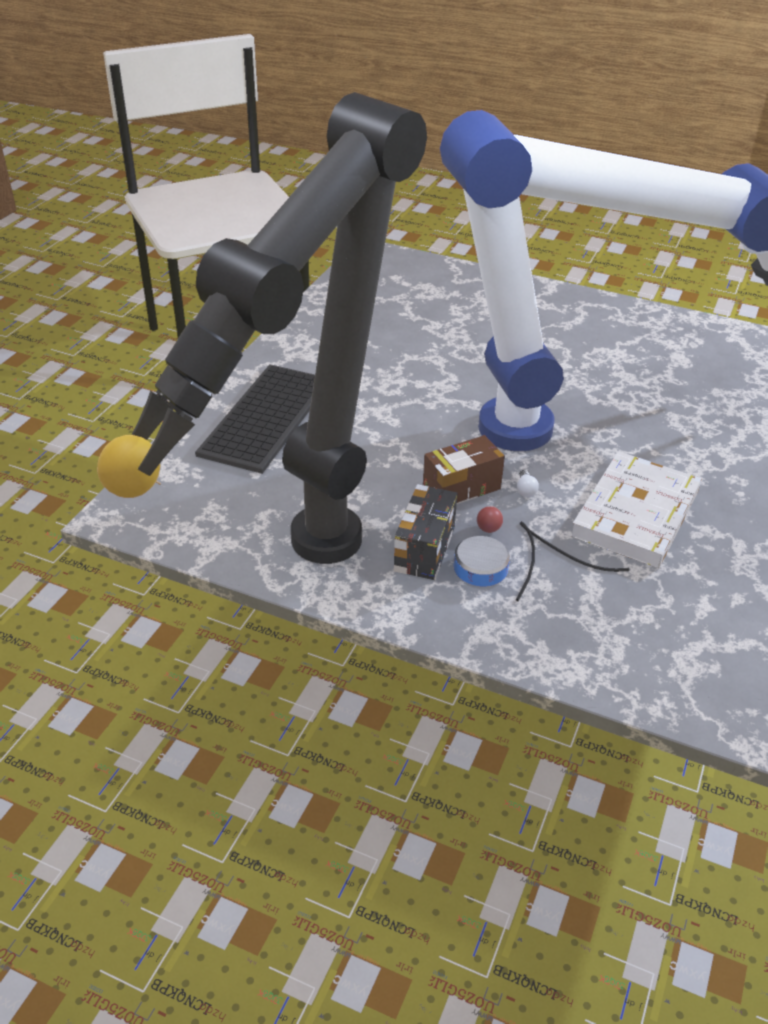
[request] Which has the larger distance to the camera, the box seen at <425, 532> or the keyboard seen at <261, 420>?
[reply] The keyboard
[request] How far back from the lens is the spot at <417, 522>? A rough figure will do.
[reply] Approximately 5 ft
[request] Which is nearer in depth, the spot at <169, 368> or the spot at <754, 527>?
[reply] The spot at <169, 368>
